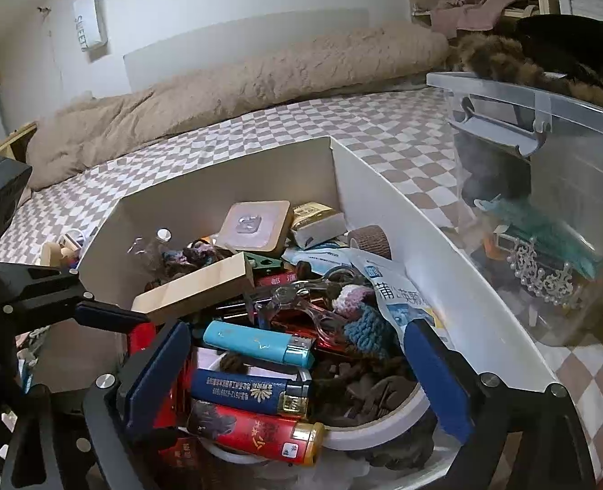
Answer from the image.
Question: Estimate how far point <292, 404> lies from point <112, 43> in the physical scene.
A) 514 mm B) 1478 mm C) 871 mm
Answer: B) 1478 mm

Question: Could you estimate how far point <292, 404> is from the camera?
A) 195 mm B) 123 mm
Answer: B) 123 mm

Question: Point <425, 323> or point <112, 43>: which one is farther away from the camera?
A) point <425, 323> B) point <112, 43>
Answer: B) point <112, 43>

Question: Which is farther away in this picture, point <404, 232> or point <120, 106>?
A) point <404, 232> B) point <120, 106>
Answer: B) point <120, 106>

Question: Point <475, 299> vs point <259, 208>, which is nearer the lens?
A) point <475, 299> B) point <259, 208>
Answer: A) point <475, 299>

